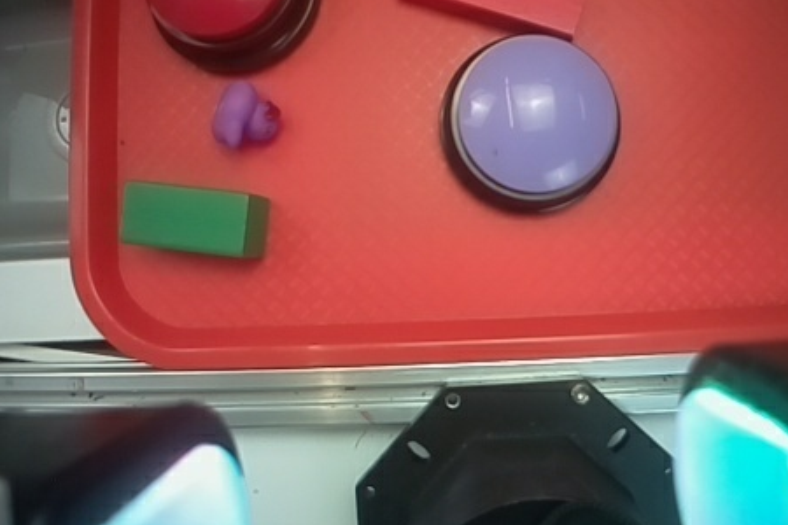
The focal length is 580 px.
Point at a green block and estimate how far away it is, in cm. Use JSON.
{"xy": [195, 219], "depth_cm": 25.8}
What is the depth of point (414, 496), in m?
0.258
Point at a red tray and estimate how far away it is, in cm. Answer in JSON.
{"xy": [760, 156], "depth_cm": 28.7}
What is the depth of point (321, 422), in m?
0.281
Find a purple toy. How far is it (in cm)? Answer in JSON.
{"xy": [247, 119], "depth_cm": 26.9}
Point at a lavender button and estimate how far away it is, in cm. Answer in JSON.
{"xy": [534, 119], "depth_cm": 26.1}
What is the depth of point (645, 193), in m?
0.286
